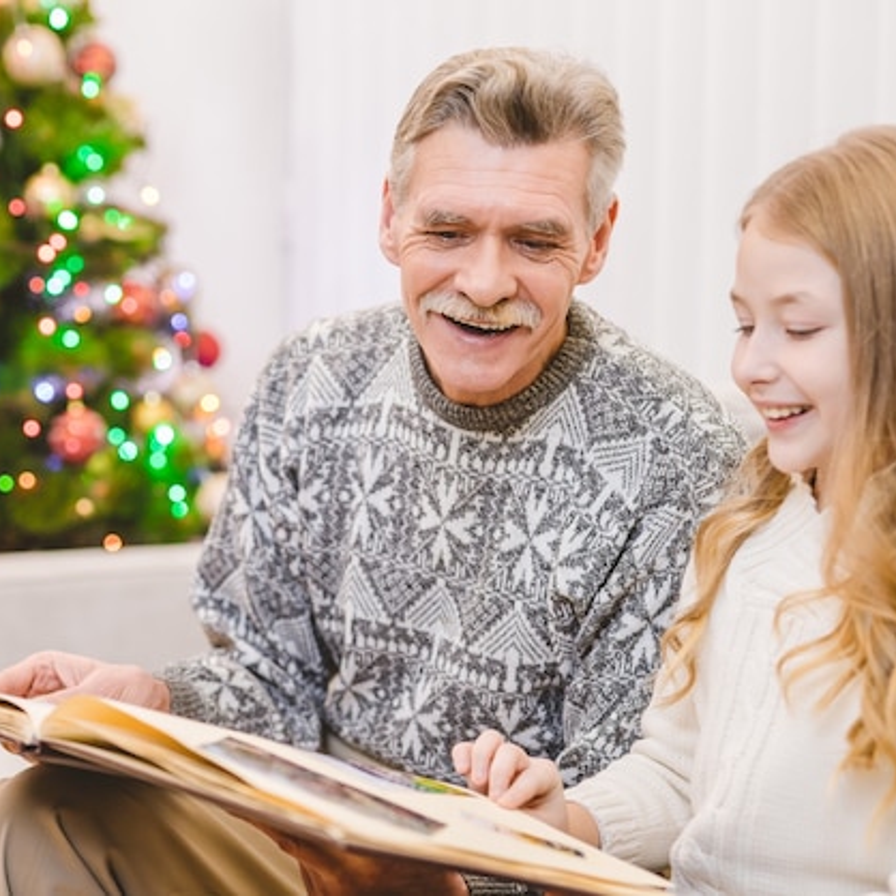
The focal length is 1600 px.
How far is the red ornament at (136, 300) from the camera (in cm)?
312.7
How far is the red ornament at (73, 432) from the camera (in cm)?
299.4
